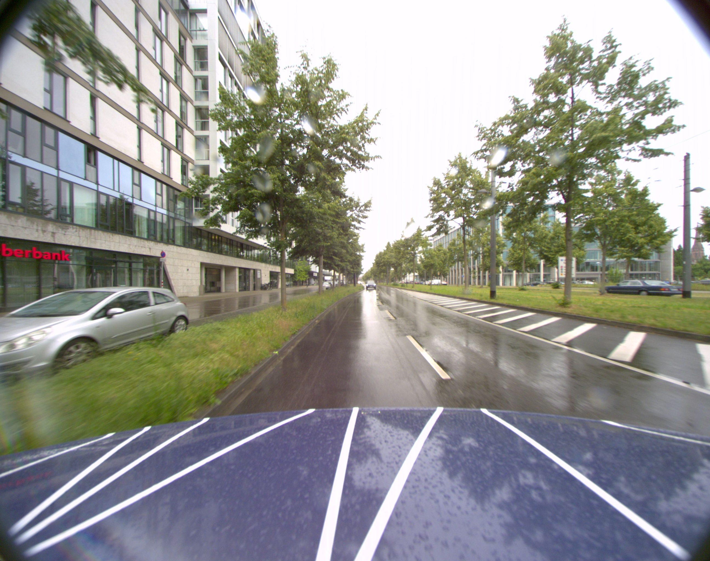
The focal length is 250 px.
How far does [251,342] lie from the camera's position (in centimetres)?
561

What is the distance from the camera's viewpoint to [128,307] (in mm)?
5799

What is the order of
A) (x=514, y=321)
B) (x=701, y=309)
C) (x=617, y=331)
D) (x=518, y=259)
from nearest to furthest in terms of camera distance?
(x=617, y=331) < (x=514, y=321) < (x=701, y=309) < (x=518, y=259)

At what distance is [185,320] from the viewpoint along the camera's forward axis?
7078 millimetres

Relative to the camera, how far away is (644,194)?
18.8m

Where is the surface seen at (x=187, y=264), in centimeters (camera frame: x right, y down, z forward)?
(-1591, -178, 2352)

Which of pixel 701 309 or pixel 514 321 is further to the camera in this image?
pixel 701 309

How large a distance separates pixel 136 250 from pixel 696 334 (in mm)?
27412

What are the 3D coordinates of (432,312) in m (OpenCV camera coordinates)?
(3.93, 1.49, 12.80)

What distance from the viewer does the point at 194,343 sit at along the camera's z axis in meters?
5.58

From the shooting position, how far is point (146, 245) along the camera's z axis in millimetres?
18995

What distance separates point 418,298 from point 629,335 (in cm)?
1587

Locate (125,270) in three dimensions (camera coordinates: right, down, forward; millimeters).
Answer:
(-16512, -904, 17841)

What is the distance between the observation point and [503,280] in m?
75.9

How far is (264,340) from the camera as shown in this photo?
19.7 feet

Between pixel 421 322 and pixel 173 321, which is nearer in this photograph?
pixel 173 321

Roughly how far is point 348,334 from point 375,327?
5.49ft

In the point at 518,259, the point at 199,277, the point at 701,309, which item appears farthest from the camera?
the point at 518,259

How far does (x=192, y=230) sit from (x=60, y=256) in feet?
44.2

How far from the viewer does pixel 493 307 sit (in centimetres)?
1365

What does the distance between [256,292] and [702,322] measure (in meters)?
35.6

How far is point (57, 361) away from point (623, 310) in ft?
61.4

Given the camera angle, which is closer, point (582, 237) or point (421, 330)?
point (421, 330)
